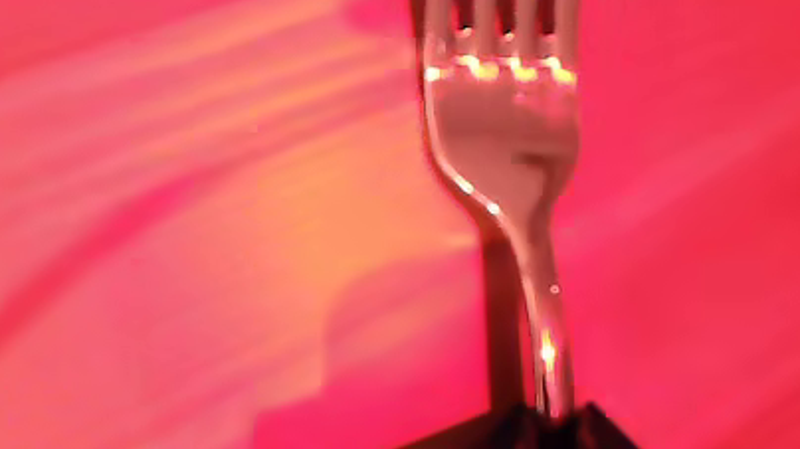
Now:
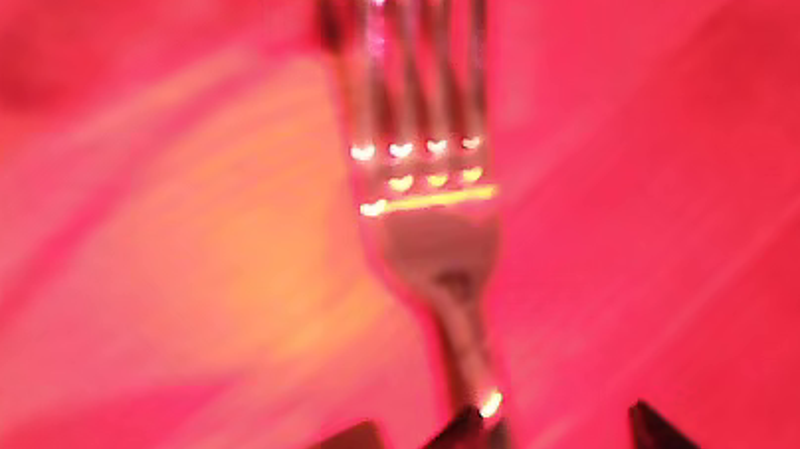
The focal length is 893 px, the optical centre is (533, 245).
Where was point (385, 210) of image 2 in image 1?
moved
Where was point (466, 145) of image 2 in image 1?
moved
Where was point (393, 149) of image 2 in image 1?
moved
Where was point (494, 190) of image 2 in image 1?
moved
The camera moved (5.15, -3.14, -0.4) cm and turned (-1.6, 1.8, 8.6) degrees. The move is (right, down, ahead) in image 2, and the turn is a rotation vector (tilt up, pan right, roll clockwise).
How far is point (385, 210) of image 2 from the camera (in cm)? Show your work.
Match in image 1: it moved, so can't triangulate
Depth: about 16.8 cm
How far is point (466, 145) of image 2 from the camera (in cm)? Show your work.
Match in image 1: it moved, so can't triangulate
Depth: about 17.7 cm
